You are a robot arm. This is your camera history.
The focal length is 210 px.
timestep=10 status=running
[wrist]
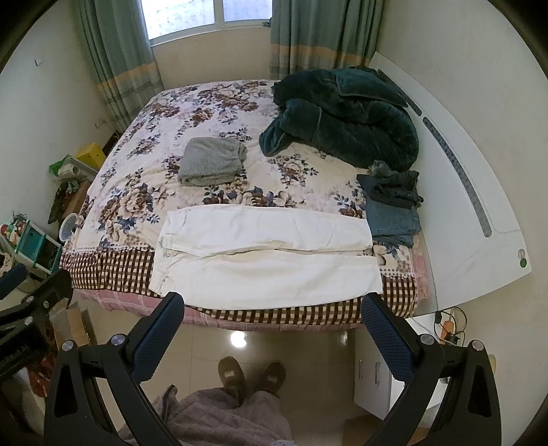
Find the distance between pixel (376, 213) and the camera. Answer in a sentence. Pixel (376, 213) sits about 82.7 cm away.
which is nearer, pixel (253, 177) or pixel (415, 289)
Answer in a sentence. Pixel (415, 289) is closest.
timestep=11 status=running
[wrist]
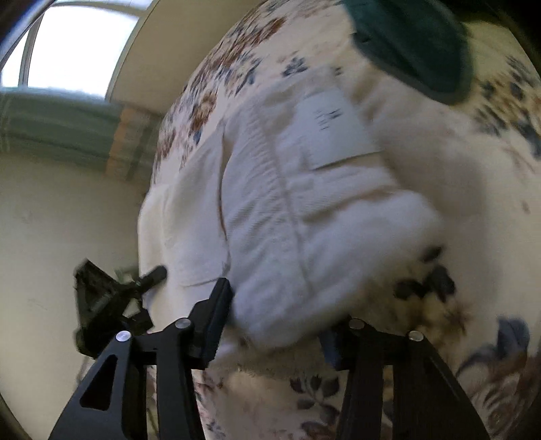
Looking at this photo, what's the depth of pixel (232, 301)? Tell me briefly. 10.4 cm.
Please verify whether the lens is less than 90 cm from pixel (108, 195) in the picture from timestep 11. no
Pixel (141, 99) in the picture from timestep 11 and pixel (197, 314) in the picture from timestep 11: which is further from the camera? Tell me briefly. Pixel (141, 99) in the picture from timestep 11, by depth.
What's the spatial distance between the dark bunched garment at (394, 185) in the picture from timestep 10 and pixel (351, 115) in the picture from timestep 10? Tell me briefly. roughly 41.2 cm
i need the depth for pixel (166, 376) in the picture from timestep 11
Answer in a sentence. It's about 4.5 cm away.
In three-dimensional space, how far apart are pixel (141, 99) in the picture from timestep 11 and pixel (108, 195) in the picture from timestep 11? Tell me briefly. Looks like 95.4 cm.
